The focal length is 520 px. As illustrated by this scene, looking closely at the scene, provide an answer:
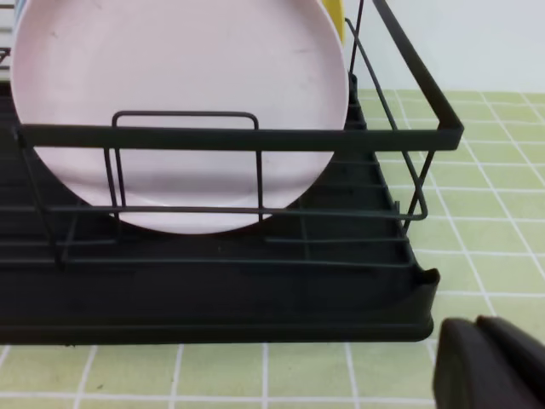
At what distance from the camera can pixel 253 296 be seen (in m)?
0.316

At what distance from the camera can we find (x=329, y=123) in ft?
1.045

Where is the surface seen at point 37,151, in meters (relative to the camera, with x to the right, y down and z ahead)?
(-0.132, -0.040, 0.305)

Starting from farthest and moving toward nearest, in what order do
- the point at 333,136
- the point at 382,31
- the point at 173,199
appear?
1. the point at 382,31
2. the point at 173,199
3. the point at 333,136

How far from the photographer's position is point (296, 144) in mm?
247

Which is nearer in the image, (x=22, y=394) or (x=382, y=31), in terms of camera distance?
(x=22, y=394)

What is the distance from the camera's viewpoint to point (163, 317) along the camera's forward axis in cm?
30.1

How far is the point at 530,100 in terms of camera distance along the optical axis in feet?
1.850

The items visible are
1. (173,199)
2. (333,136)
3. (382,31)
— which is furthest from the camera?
(382,31)

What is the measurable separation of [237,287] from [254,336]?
34 mm

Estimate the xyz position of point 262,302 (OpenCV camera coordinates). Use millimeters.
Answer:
(0, 50, 314)

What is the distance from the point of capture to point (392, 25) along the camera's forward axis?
35.1 cm

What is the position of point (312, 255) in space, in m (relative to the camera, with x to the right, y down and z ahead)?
(0.033, 0.024, 0.343)

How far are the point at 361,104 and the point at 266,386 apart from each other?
0.340m

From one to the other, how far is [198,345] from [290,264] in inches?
3.15

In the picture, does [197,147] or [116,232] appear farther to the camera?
[116,232]

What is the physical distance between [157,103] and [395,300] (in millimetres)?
187

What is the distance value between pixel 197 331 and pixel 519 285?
21.8 centimetres

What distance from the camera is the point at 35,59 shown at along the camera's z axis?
0.284 metres

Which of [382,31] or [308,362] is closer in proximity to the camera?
[308,362]

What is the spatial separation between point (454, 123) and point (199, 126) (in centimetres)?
15.2

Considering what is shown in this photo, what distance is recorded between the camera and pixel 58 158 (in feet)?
1.013

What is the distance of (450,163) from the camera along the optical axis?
46.3 cm
